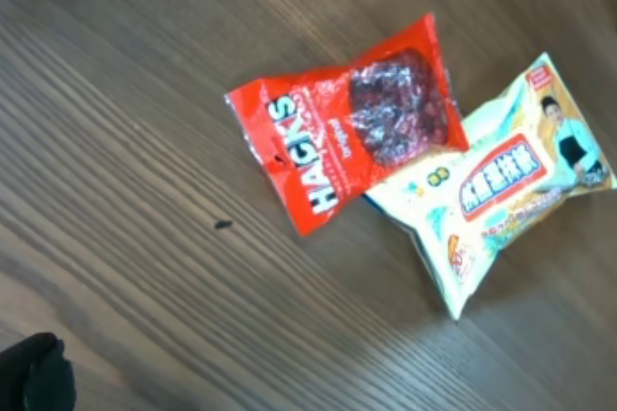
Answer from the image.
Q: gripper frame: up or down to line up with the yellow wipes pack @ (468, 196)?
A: Down.
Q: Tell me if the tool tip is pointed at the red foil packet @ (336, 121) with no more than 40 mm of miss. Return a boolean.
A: False
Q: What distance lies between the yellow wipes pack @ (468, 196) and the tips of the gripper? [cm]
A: About 38.5 cm.
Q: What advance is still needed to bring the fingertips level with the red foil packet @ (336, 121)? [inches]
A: About 12.1 in.
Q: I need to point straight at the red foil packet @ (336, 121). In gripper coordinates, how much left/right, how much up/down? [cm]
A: Left by 1.7 cm, then down by 8.4 cm.
